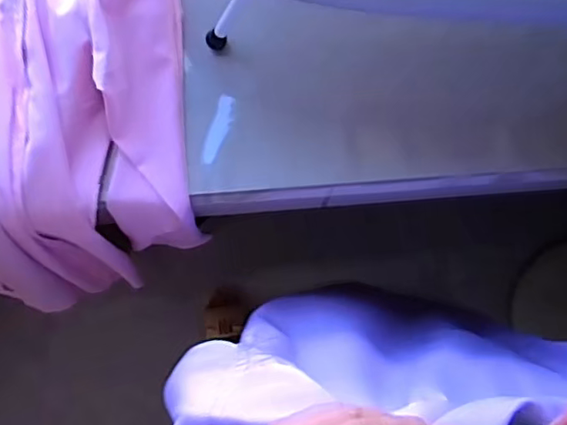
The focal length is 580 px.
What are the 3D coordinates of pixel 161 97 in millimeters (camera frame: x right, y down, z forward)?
(-122, -115, 614)

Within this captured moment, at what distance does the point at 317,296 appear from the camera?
794mm

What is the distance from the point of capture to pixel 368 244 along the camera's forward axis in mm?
1457

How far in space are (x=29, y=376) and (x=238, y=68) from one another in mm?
1044

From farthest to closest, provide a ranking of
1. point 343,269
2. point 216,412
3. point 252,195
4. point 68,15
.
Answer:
point 343,269 → point 252,195 → point 68,15 → point 216,412

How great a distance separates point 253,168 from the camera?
658 mm

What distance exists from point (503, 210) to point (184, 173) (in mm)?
924

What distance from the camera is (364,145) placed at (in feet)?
2.318

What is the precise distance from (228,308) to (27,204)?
783mm

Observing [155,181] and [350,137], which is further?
[350,137]

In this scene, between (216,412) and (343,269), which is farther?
(343,269)

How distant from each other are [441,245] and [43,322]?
0.972m

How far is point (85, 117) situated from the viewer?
1.964ft

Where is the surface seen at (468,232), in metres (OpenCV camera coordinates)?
(0.446, 0.050, 1.367)

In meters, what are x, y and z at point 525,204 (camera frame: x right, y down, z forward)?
(0.545, -0.015, 1.273)

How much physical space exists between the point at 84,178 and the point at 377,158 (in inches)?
13.01

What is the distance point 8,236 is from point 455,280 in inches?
41.50

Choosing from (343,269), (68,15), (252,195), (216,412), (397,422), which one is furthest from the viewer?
(343,269)

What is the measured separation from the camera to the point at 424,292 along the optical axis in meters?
1.432

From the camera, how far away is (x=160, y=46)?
62.0 cm

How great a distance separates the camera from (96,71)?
1.914 ft

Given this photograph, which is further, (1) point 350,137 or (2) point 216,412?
(1) point 350,137

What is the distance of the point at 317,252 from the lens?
1466 mm
